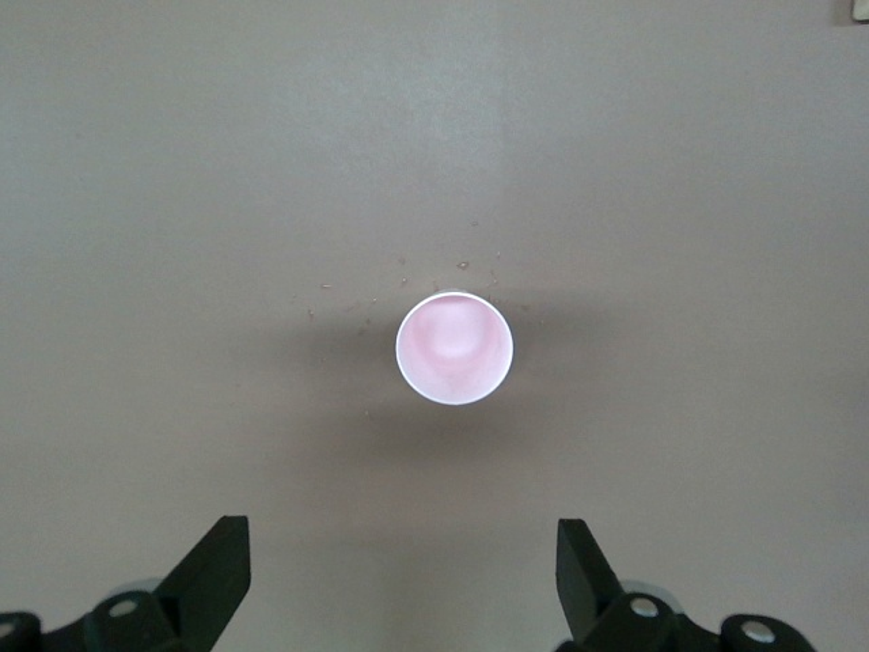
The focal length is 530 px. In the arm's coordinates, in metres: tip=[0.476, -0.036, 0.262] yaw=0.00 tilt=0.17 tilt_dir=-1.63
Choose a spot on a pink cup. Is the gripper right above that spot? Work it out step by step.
Pink cup: at (456, 349)
Spot straight below the gripper: (427, 330)
Offset right in the picture ≈ 0.022 m
Offset up in the picture ≈ -0.018 m
Picture right, in the arm's axes = (cos(yaw), sin(yaw)) = (cos(0.00), sin(0.00)) = (1.000, 0.000)
Picture up, in the arm's axes = (-sin(yaw), cos(yaw)) = (0.000, 1.000)
Move = offset right × picture right + offset up × picture up = 0.022 × (1.000, 0.000) + (-0.018) × (0.000, 1.000) = (0.022, -0.018) m
Goal = tip + move = (0.476, -0.036) + (0.022, -0.018) = (0.498, -0.054) m
Length of the move = √(0.022² + (-0.018)²) = 0.028 m
Lined up (within 0.02 m)? 0.028 ≥ 0.02, so no
